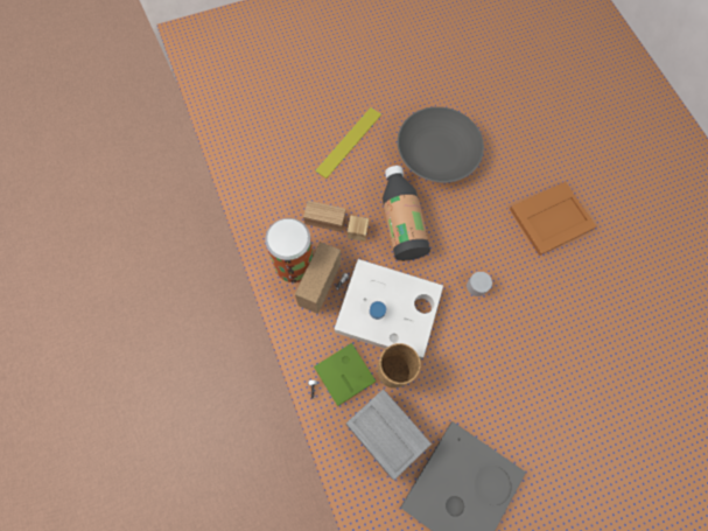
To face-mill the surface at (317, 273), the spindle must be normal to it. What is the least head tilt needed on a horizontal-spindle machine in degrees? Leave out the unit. 90
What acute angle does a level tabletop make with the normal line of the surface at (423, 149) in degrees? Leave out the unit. 90
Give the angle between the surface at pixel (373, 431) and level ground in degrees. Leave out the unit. 0
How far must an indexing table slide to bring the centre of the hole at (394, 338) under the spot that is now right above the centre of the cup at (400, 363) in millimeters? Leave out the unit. 48
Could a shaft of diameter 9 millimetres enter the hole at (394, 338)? yes
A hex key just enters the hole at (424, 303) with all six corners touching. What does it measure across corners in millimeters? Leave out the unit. 33
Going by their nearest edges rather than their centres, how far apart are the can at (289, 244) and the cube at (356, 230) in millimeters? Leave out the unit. 68
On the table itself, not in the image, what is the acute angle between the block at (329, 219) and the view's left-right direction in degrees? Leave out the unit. 13
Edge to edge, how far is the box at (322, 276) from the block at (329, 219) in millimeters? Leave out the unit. 51
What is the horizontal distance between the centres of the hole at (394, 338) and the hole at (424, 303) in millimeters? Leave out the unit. 75
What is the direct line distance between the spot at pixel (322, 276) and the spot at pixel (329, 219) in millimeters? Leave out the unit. 118
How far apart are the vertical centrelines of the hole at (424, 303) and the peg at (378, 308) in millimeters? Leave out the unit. 77
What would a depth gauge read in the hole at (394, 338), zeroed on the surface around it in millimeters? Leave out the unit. 9
